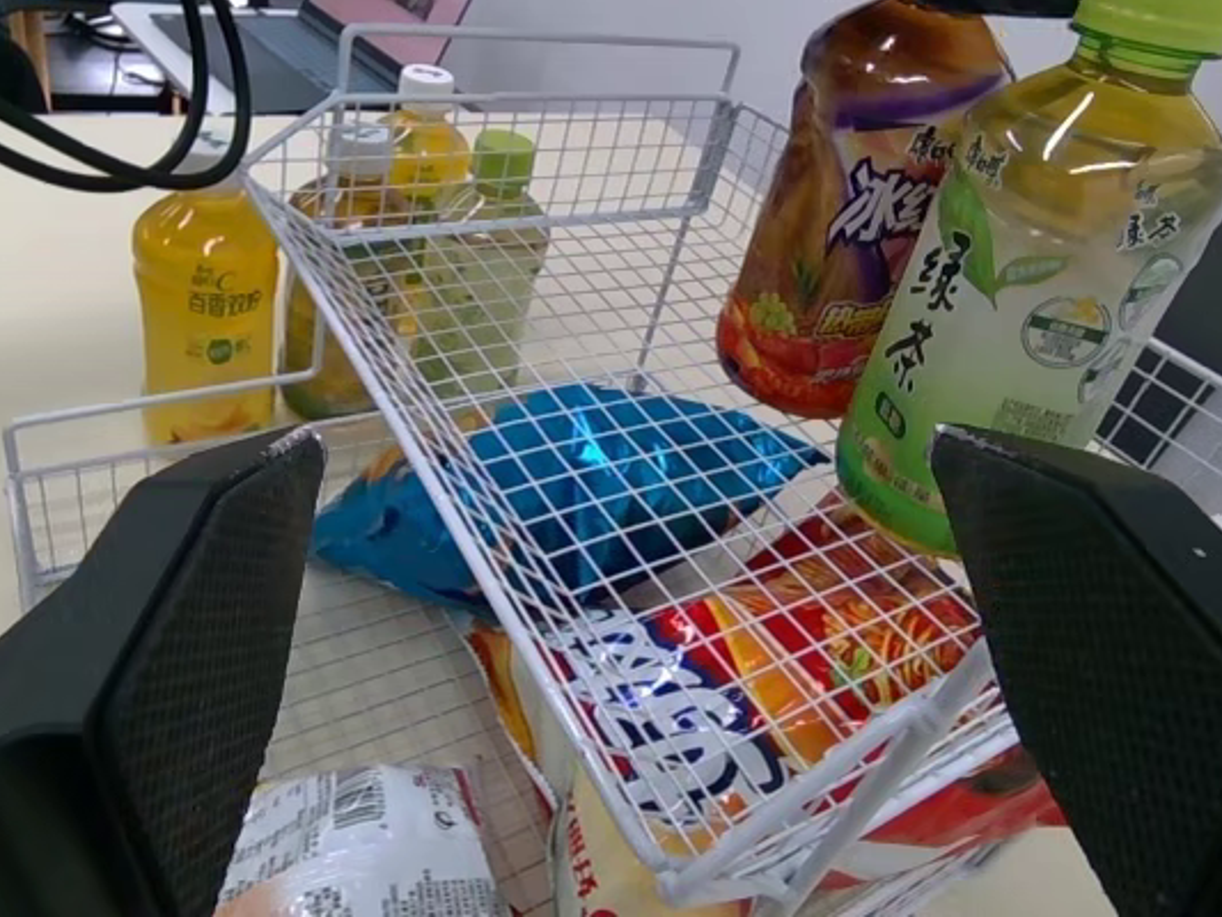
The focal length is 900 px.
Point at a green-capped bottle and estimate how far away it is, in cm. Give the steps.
Pixel: (1081, 200)
Edges: (943, 185), (1165, 304)
Apparent size = sqrt((1165 - 943)**2 + (304 - 185)**2) = 252 px
Physical size ~ 5.3 cm
Distance from the camera = focal length * physical size / apparent size = 900 * 5.3 / 252 = 18.9 cm
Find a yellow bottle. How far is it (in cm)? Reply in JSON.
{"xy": [205, 251], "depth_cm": 35.4}
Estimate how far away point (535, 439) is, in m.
0.320
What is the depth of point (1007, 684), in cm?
8.8
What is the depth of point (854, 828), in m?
0.144
